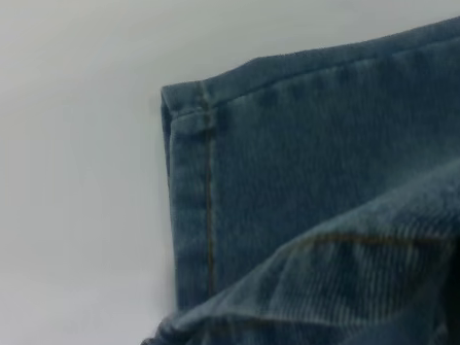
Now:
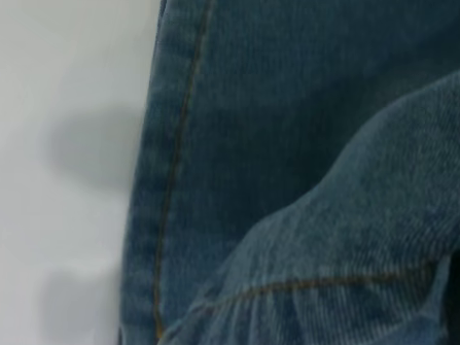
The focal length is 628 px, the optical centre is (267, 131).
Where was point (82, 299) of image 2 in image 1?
out of view
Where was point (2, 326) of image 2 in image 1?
out of view
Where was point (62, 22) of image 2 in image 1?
[82, 210]
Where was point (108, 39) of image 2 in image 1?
[126, 213]
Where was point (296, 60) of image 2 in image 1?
[302, 181]
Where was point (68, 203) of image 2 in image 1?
out of view
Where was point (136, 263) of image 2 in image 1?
out of view
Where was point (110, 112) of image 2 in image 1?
[142, 282]
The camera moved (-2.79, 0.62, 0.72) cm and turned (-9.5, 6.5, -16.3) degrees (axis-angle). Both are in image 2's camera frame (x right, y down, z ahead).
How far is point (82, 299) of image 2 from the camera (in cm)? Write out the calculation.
Same point in image 1: out of view, so can't triangulate
Estimated depth ≈ 24.4 cm
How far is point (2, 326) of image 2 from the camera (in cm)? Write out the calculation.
Same point in image 1: out of view, so can't triangulate
Estimated depth ≈ 23.8 cm
